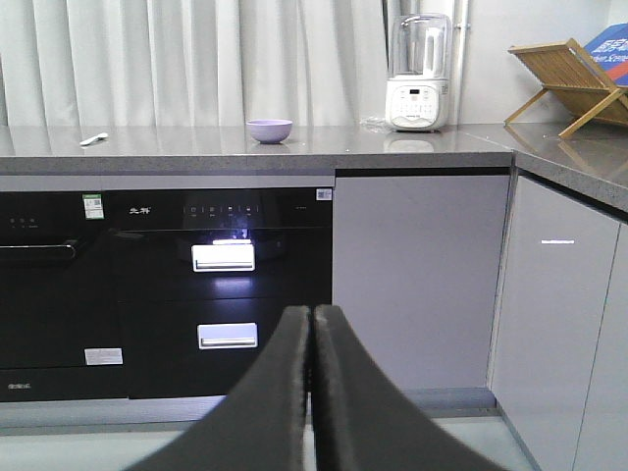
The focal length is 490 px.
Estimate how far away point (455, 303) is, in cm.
139.7
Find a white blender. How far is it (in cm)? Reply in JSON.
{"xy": [420, 73], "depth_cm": 163.0}
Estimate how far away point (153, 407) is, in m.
1.403
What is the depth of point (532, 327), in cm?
118.7
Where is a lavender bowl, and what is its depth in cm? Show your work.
Location: (270, 129)
Edges: (249, 131), (290, 131)
Size in the image = 290 - 249 = 41 px
Real size ~ 11.6 cm
Depth = focal length * real size / size in the image = 490 * 11.6 / 41 = 138.6 cm
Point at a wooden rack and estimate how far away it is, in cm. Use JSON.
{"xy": [568, 82], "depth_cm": 157.2}
